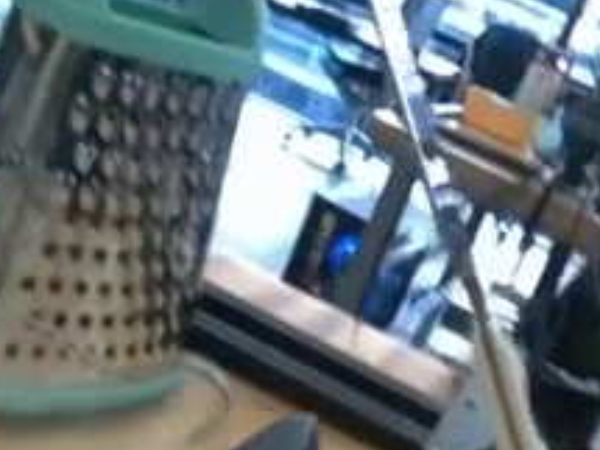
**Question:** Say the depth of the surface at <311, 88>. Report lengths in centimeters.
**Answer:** 440.3 cm

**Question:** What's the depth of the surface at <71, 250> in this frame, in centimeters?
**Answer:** 44.1 cm

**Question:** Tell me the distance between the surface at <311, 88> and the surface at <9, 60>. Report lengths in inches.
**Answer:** 157.9 in

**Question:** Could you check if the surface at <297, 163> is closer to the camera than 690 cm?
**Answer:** Yep

